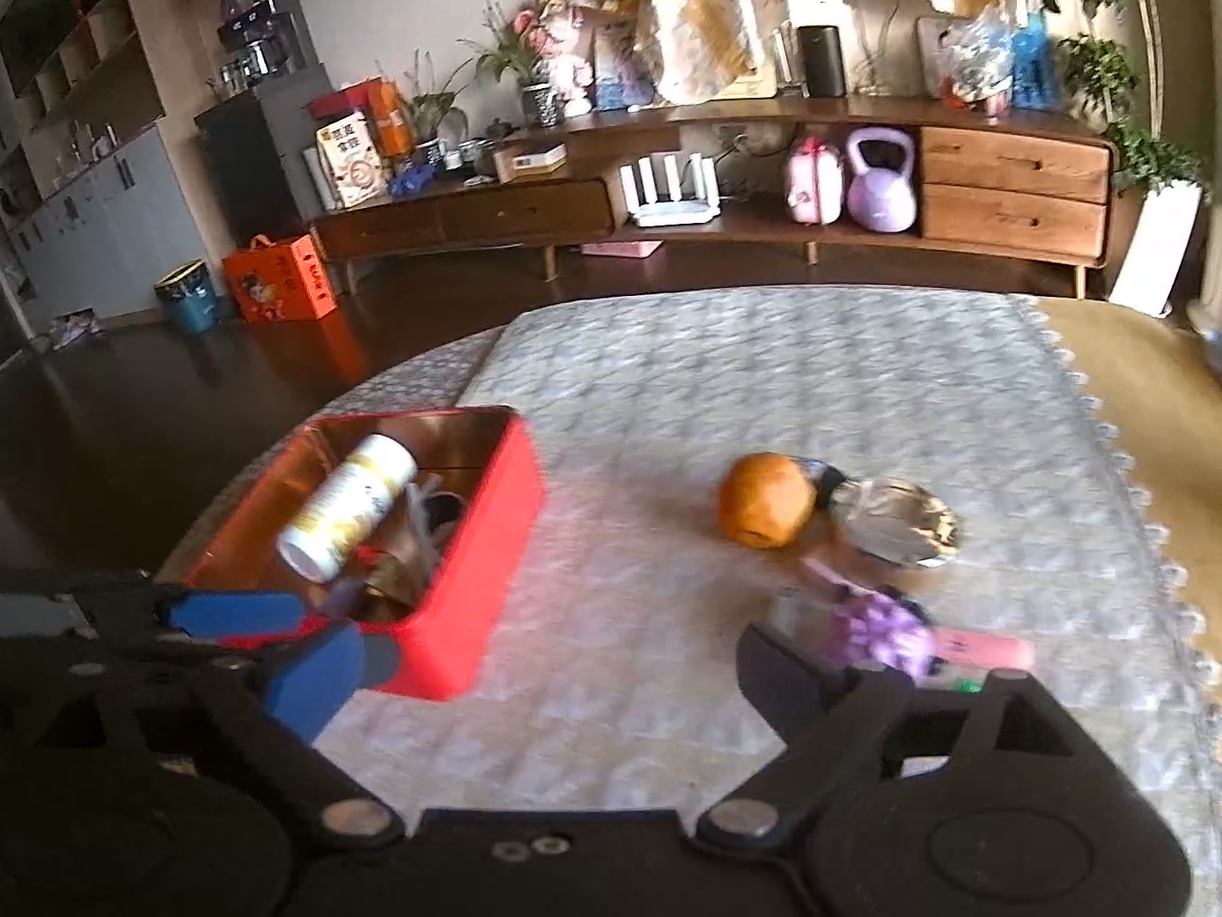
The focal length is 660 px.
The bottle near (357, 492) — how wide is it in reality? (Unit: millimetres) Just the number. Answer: 46
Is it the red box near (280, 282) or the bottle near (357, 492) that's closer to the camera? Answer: bottle
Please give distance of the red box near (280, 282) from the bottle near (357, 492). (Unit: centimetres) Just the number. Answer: 217.1
